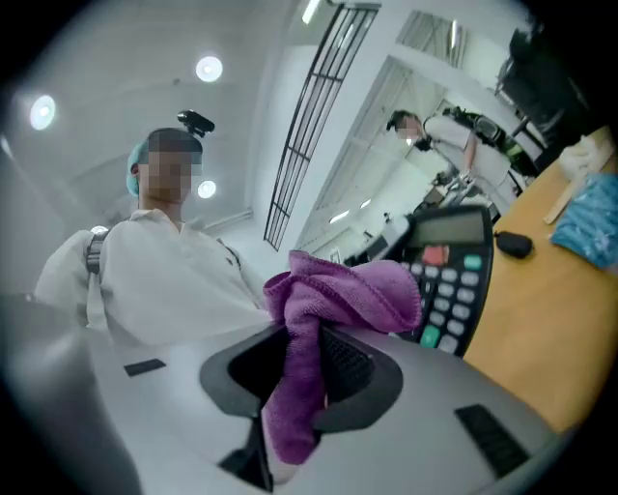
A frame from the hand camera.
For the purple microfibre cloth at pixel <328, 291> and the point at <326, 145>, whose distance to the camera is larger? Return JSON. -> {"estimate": "point at <326, 145>"}
